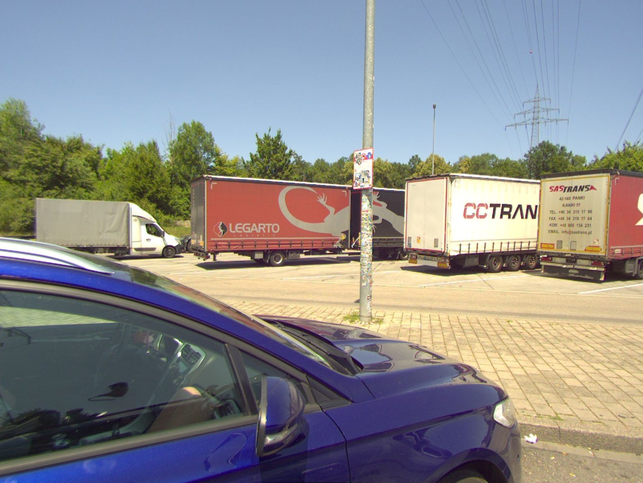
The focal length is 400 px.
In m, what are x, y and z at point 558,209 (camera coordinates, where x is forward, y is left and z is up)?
(15.80, -9.34, 1.23)

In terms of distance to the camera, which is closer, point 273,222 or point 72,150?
point 273,222

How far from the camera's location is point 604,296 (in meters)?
11.1

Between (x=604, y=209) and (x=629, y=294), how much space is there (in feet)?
12.4

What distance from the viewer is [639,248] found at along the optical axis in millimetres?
16001

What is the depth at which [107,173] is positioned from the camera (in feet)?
139

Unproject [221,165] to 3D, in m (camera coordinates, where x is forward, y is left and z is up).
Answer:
(41.45, 10.57, 7.68)

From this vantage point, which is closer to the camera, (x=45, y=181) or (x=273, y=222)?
(x=273, y=222)

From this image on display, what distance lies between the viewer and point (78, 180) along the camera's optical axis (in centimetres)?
3740

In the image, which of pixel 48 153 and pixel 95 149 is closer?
pixel 48 153

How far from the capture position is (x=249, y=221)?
1825cm

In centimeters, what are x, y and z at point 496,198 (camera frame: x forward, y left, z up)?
(1753, -768, 180)

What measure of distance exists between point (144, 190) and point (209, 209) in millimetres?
22403

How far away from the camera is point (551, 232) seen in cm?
1607

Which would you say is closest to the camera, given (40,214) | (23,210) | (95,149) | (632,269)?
(632,269)

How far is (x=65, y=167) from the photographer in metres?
36.7

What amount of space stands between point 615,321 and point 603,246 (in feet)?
30.5

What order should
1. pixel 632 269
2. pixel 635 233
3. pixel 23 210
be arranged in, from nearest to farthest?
pixel 632 269, pixel 635 233, pixel 23 210

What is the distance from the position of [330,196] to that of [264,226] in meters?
3.95

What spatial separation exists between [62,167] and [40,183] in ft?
8.25

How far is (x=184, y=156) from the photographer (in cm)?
3999

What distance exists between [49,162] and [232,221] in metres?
29.4

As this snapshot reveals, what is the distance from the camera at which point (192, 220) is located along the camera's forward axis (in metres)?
18.8
